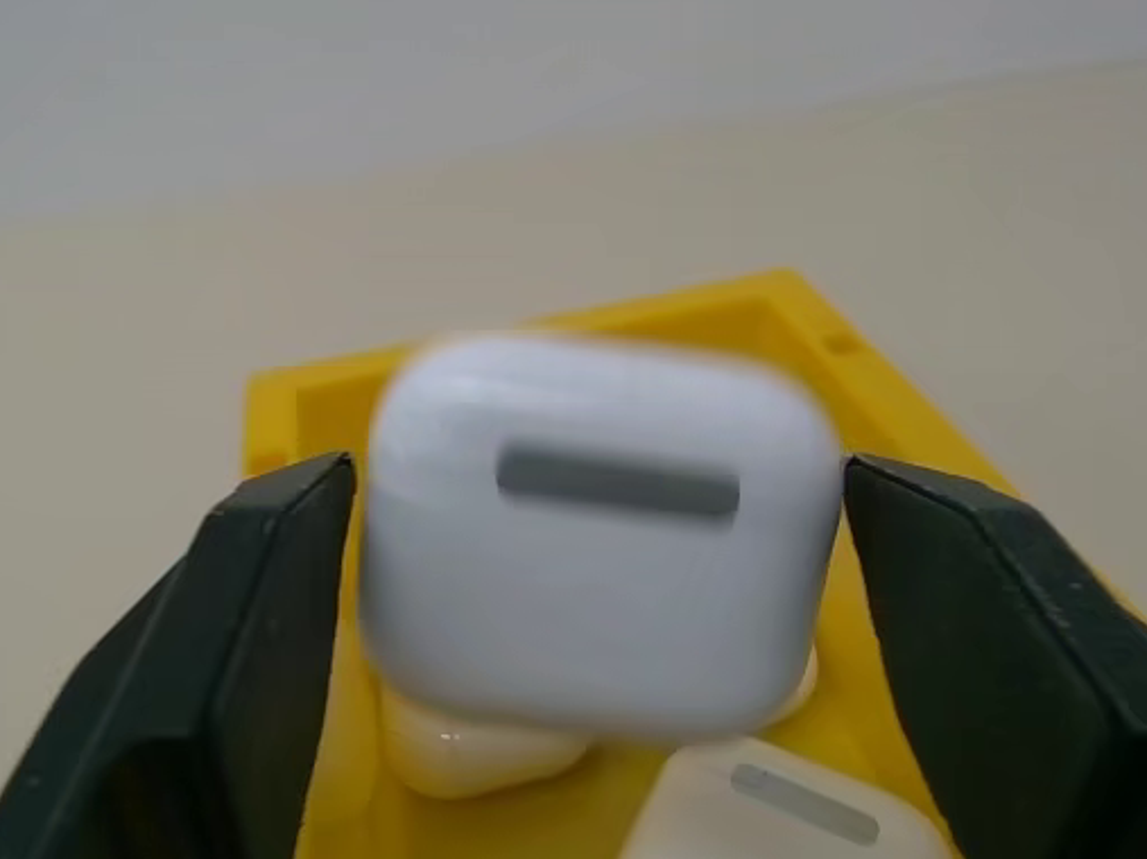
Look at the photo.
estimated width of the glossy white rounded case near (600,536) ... 0.047 m
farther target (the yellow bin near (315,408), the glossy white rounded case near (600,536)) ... The yellow bin
